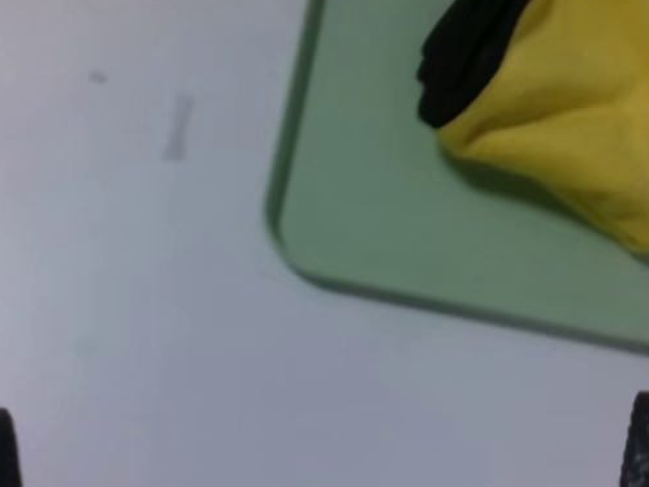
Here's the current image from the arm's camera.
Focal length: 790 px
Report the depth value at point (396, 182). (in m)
Its depth is about 0.39 m.

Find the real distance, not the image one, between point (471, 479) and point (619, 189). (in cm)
About 15 cm.

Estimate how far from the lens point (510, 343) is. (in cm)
37 cm from the camera.

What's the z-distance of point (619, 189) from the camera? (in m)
Around 0.38 m.

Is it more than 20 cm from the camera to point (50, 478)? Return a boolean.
true

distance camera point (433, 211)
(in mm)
Close to 390 mm.

